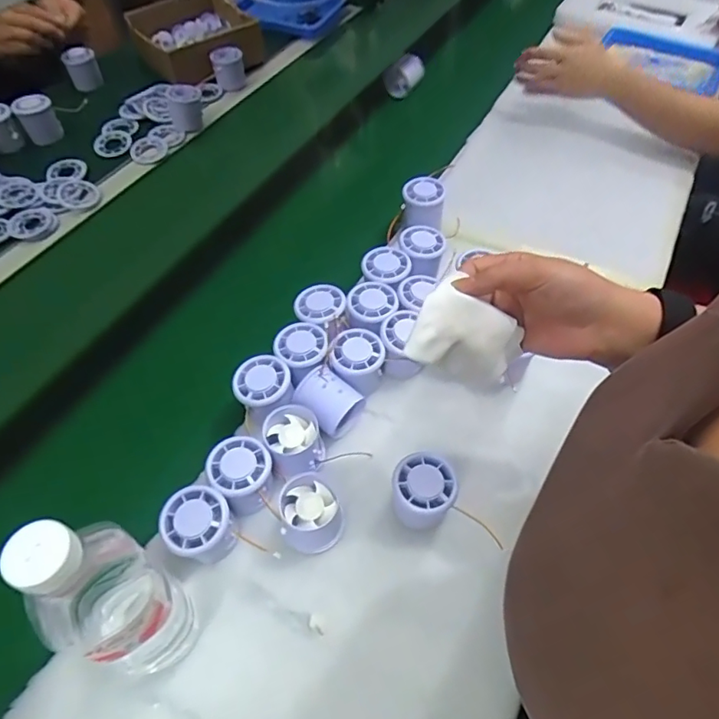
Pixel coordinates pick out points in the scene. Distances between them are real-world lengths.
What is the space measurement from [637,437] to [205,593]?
14.97 inches

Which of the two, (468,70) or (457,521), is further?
(468,70)

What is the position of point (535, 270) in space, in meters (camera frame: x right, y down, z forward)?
(0.108, -0.054, 0.318)

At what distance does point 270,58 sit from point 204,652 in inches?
40.53

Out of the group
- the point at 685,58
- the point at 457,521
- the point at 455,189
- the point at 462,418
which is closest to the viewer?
the point at 457,521

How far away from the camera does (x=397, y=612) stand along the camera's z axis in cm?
44.6

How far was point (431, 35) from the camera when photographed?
3.650 ft

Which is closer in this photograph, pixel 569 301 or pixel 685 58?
pixel 569 301

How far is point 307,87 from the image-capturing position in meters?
1.08

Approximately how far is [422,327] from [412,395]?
250mm

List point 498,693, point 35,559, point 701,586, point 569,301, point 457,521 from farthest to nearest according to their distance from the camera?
point 457,521, point 498,693, point 569,301, point 35,559, point 701,586

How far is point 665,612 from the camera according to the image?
5.92 inches

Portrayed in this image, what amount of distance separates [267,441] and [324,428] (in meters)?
0.06

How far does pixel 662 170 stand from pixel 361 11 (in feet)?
2.52

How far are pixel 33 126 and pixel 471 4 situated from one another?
102.0 cm

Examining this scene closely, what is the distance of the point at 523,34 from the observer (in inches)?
52.30

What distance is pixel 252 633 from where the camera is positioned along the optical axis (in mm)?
432

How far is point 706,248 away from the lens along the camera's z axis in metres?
0.99

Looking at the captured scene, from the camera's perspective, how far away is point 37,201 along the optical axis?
0.75 meters

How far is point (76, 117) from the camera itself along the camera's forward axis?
2.819 ft

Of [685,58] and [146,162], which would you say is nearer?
[146,162]

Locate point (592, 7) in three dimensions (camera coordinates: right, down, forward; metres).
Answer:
(0.499, -0.754, 1.111)

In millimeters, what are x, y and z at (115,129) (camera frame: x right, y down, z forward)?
(-404, -380, 859)
